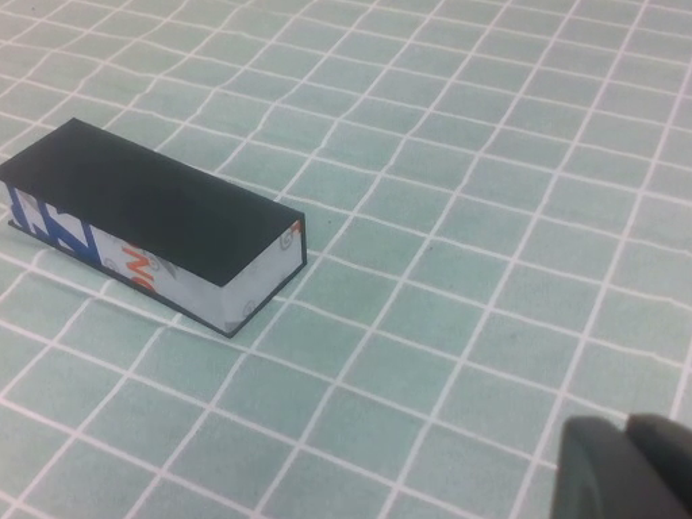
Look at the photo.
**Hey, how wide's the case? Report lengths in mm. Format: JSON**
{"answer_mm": 75}

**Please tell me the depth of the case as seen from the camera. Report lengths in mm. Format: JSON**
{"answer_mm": 420}

